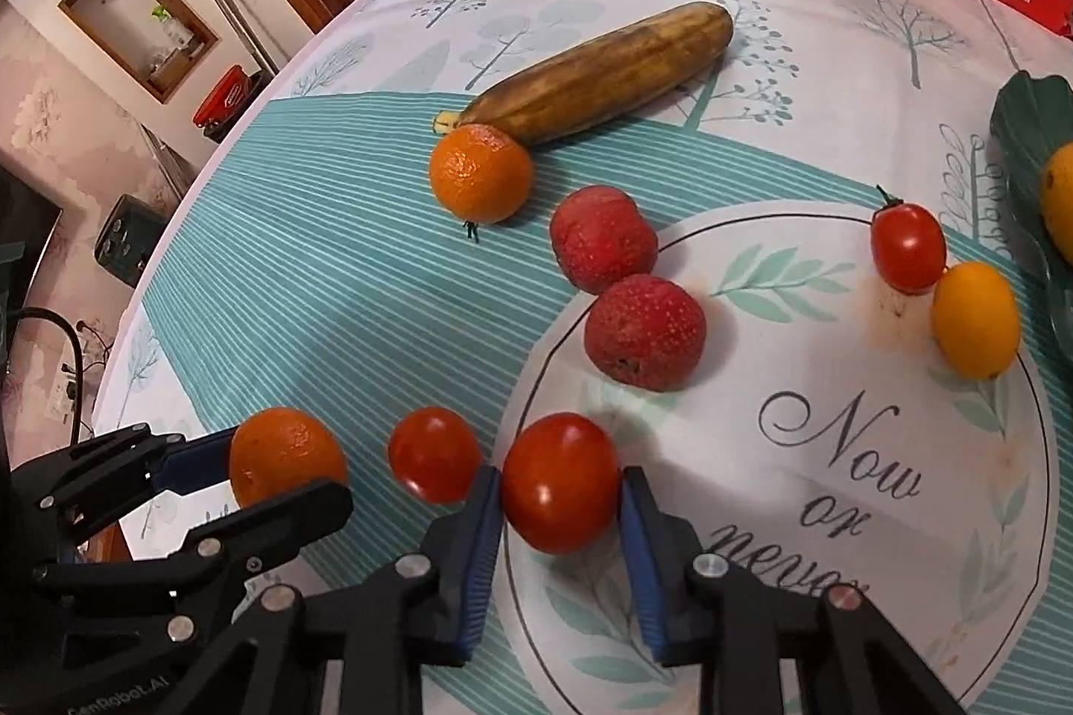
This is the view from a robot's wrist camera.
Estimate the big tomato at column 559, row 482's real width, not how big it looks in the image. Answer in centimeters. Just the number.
3.0
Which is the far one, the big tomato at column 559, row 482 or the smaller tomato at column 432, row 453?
smaller tomato
